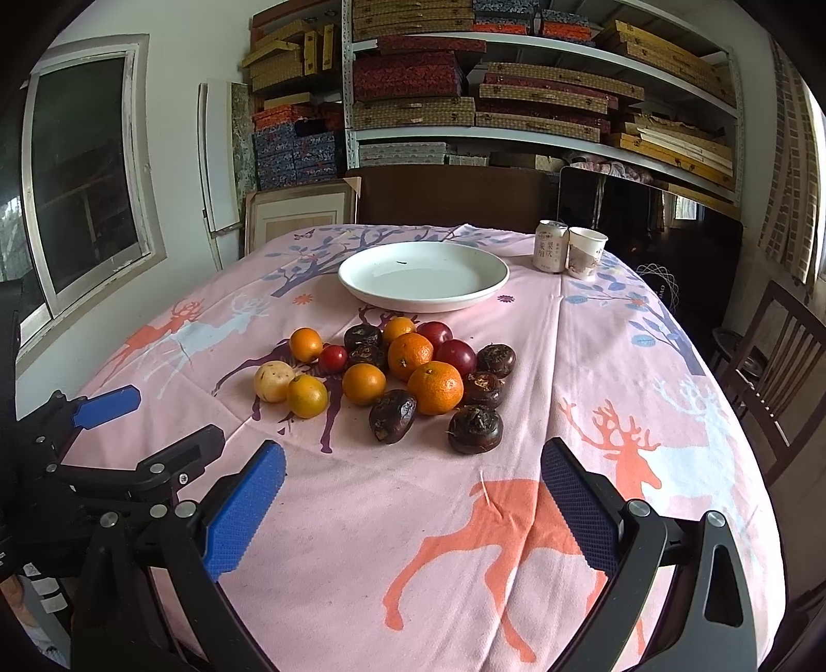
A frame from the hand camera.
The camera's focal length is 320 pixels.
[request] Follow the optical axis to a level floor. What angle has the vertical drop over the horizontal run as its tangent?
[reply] 33°
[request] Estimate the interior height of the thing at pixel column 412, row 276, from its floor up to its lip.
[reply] 3.2 centimetres
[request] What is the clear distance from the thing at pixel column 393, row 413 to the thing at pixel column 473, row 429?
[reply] 2.8 centimetres
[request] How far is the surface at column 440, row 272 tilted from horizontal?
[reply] 3°
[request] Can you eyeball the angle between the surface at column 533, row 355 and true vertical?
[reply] 90°
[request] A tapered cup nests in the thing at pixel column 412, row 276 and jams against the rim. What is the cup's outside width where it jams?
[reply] 24.0 centimetres
